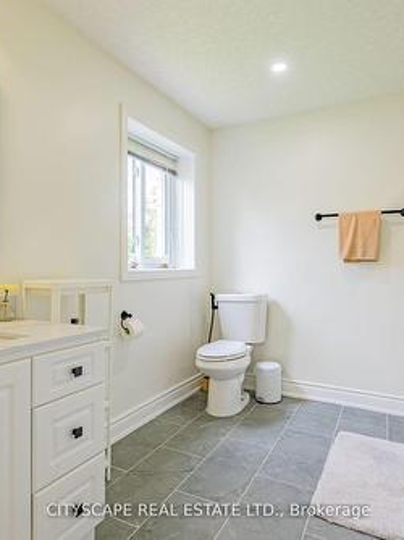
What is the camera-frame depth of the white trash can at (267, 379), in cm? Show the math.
Edges: (268, 361), (268, 404)
Actual size across the view ≈ 33.4 cm
Apparent size = 404 - 361 = 43 px
Focal length ≈ 360 px
Distance from the camera = focal length × actual size / apparent size = 360 × 33.4 / 43 = 279.6 cm
